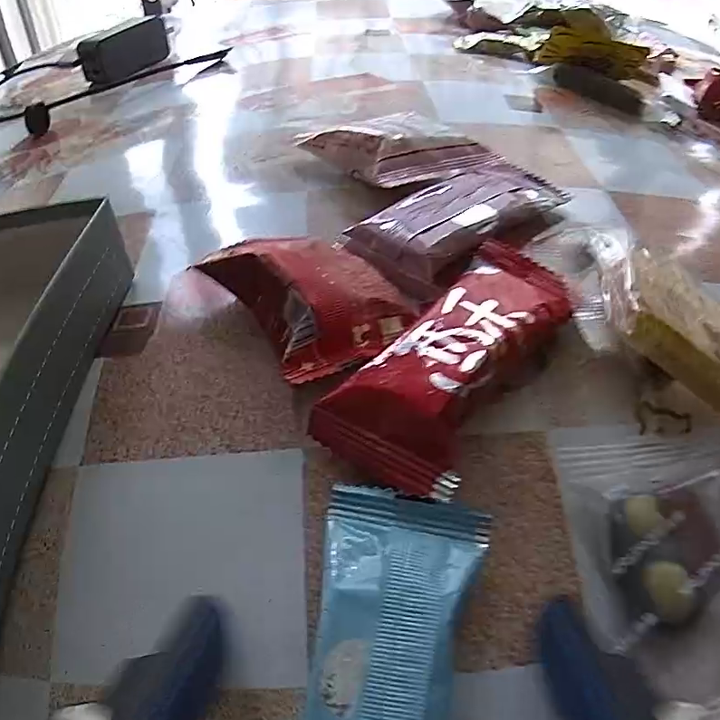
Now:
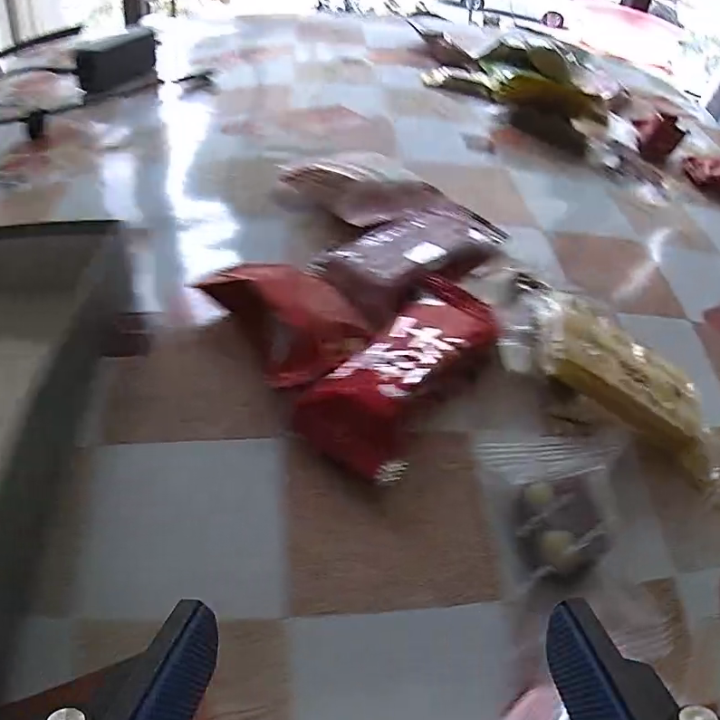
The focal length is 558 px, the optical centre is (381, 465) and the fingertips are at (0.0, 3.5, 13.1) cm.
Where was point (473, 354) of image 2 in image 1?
[541, 332]
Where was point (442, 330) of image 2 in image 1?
[501, 302]
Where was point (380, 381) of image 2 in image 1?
[426, 370]
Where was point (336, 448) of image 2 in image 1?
[372, 460]
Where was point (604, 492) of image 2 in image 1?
out of view
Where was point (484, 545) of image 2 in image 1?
[568, 585]
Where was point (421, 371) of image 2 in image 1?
[477, 355]
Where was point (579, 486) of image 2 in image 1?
[691, 501]
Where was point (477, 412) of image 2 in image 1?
[553, 406]
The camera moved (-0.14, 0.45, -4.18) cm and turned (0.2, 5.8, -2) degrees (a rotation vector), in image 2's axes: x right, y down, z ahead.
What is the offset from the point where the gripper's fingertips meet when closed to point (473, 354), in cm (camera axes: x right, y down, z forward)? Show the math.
Match in image 1: (541, 332)
Lens distortion: too large to triangulate
Estimated depth ≈ 19.7 cm
Right of the camera = (x - centre x) · depth / focal length = (473 - 381) · 19.7 / 558 = 3.2 cm
Down from the camera = (y - centre y) · depth / focal length = (354 - 465) · 19.7 / 558 = -3.9 cm
Offset = (right, down, depth) - fingertips = (3.2, -3.9, 19.7) - (0.0, 3.5, 13.1) = (3.2, -7.4, 6.6) cm
Between the fingers? no
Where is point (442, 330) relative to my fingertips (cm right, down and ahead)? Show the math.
Match in image 1: (501, 302)
Lens distortion: small
Without the rotation = (501, 302) rotated by (-0.2, -5.8, 2) degrees = (448, 310)
Shift in y = 310 - 330 = -20 px
Pixels from centre = 310 - 465 = -155 px
Depth = (focal length · move down - pixels from centre · move ahead) / shift = (558 · 0.45 - (-155) · (-4.18)) / (-20) = (251.1 - 647.9) / (-20) = -396.8 / (-20) = 19.8 cm
Right of the camera ≈ 2.2 cm
Down from the camera ≈ -5.0 cm
Offset = (right, down, depth) - fingertips = (2.2, -5.0, 19.8) - (0.0, 3.5, 13.1) = (2.2, -8.5, 6.7) cm
Between the fingers? no
